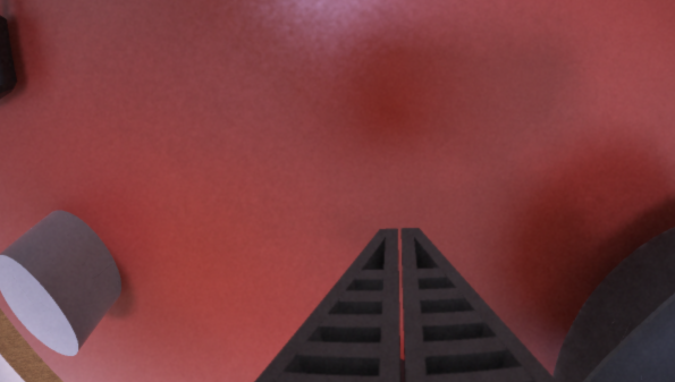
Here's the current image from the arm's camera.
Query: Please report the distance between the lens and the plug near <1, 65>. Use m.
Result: 0.099 m
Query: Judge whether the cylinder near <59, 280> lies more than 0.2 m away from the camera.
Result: No
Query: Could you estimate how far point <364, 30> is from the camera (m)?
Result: 0.094 m
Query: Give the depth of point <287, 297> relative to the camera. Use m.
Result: 0.139 m
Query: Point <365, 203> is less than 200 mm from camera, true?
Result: Yes
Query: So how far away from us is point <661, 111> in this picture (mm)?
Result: 88 mm
